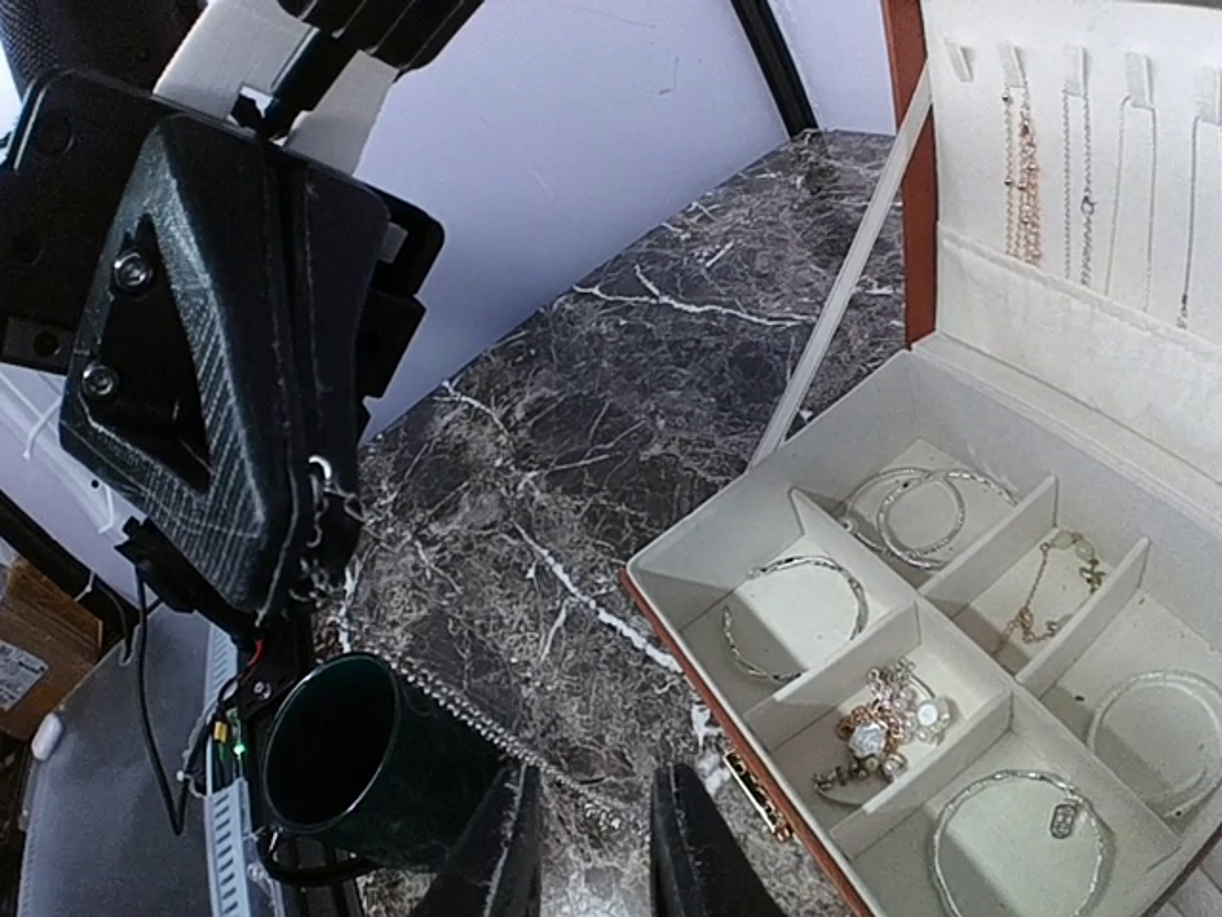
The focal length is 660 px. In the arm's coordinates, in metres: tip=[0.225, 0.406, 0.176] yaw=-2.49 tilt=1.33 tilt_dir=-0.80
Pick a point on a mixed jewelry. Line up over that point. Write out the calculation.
Mixed jewelry: pixel (1066, 539)
Going straight down, the gripper lands at: (796, 910)
Gap right in the image ≈ 0.147 m
Gap up in the image ≈ 0.113 m
Image right, in the arm's axes = (cos(yaw), sin(yaw)) = (cos(-2.49), sin(-2.49)) = (-0.795, -0.606)
Image up, in the arm's axes = (-sin(yaw), cos(yaw)) = (0.606, -0.795)
Move = gap right × image right + gap up × image up = 0.147 × (-0.795, -0.606) + 0.113 × (0.606, -0.795) = (-0.048, -0.179) m
Goal = tip + move = (0.225, 0.406) + (-0.048, -0.179) = (0.177, 0.227) m
Length of the move = √((-0.048)² + (-0.179)²) = 0.185 m
Lined up to begin with (within 0.02 m)? 0.185 ≥ 0.02, so no
